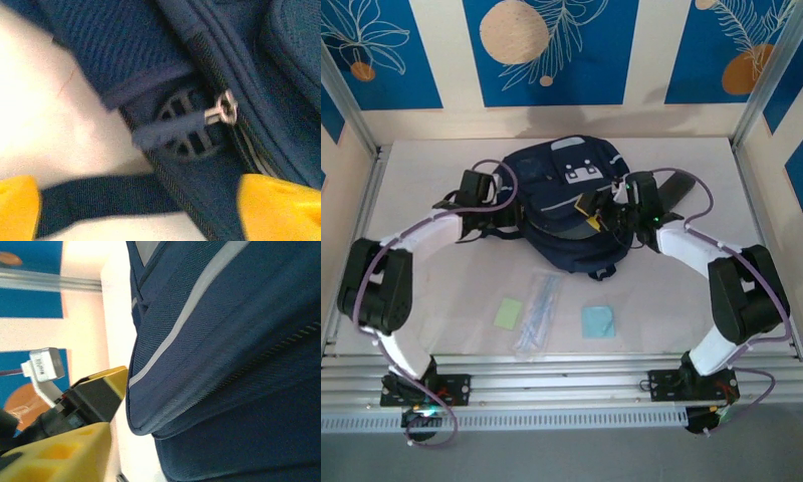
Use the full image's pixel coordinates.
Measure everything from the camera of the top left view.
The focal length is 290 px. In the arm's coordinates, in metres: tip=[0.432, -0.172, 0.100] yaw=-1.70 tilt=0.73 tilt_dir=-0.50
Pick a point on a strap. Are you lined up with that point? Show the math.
Strap: pixel (97, 201)
Going straight down, the gripper lands at: (98, 171)
Offset right in the image ≈ -0.001 m
Offset up in the image ≈ -0.015 m
Image right, in the arm's axes = (cos(yaw), sin(yaw)) = (cos(-1.70), sin(-1.70)) = (-0.129, -0.992)
Image up, in the arm's axes = (-sin(yaw), cos(yaw)) = (0.992, -0.129)
Move = offset right × image right + offset up × image up = -0.001 × (-0.129, -0.992) + (-0.015) × (0.992, -0.129) = (-0.015, 0.003) m
Target = tip + move = (0.432, -0.172) + (-0.015, 0.003) = (0.417, -0.169) m
Length of the move = √((-0.015)² + 0.003²) = 0.015 m
Lined up (within 0.02 m)? 0.015 < 0.02, so yes
